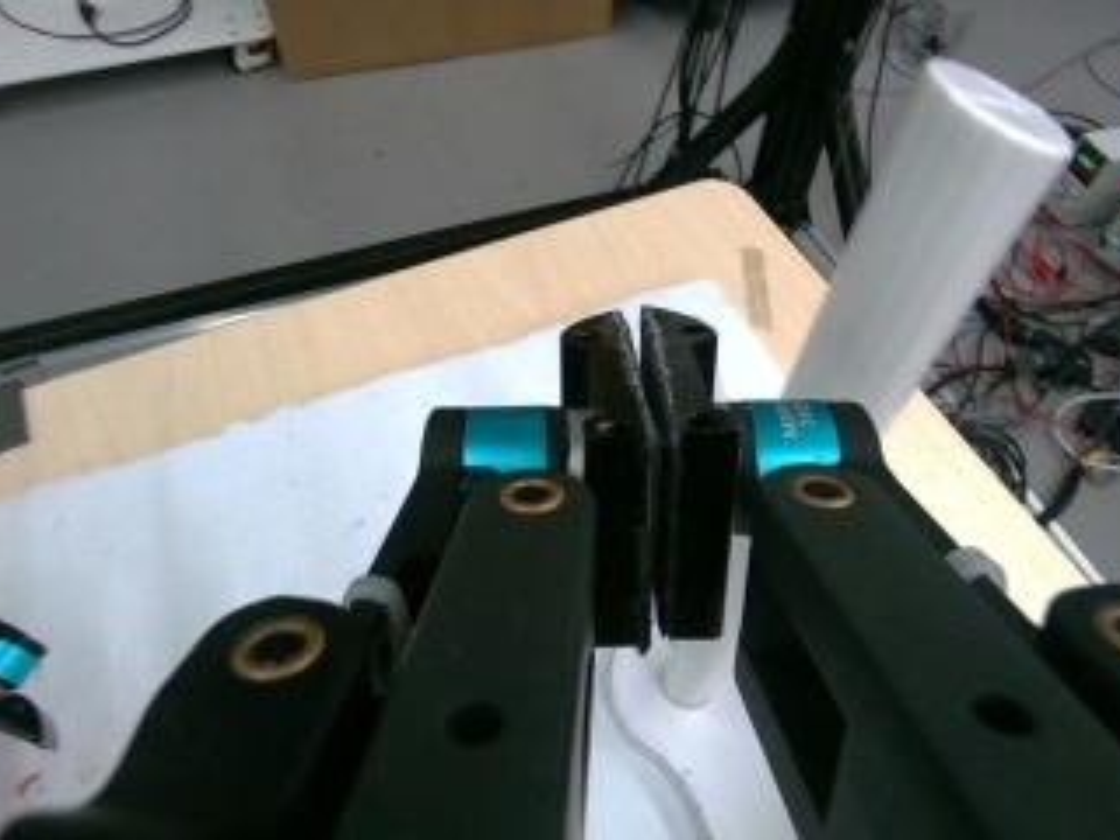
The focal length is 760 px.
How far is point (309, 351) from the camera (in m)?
0.42
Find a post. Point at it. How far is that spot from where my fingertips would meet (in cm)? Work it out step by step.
Where the fingertips would meet: at (630, 463), depth ≈ 11.2 cm
Post: at (932, 225), depth ≈ 9.7 cm
Ahead = object depth − fingertip depth = 9.7 − 11.2 = -1.5 cm
Right of the fingertips ≈ 3.8 cm
Down from the fingertips ≈ -3.1 cm
Straight-line distance = √(ahead² + right² + down²) = √((-1.5)² + 3.8² + (-3.1)²) = 5.1 cm
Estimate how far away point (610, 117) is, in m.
1.57
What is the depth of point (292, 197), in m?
1.42
